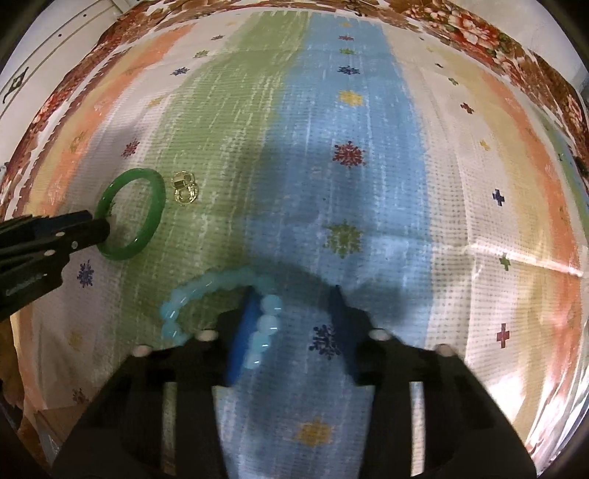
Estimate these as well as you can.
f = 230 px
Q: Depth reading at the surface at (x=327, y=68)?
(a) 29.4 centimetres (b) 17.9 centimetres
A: b
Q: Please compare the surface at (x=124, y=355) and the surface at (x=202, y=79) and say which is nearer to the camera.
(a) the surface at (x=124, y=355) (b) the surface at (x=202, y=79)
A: a
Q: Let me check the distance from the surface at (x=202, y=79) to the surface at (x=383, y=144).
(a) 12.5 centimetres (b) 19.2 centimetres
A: b
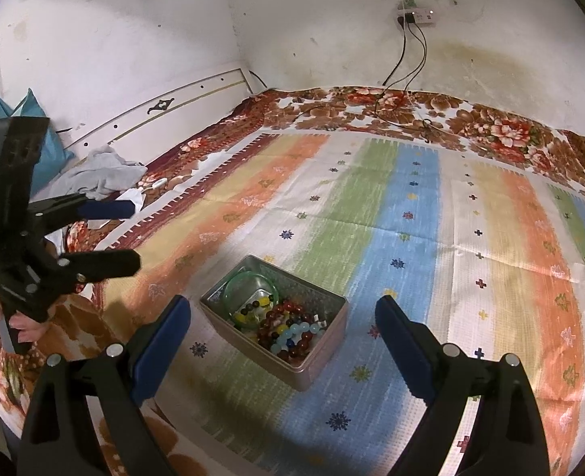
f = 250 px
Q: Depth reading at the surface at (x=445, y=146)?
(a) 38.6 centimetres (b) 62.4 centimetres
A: b
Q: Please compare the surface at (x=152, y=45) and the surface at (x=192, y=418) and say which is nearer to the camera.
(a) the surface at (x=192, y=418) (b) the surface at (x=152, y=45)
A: a
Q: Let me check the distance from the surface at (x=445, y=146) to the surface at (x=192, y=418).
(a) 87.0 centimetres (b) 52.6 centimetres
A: a
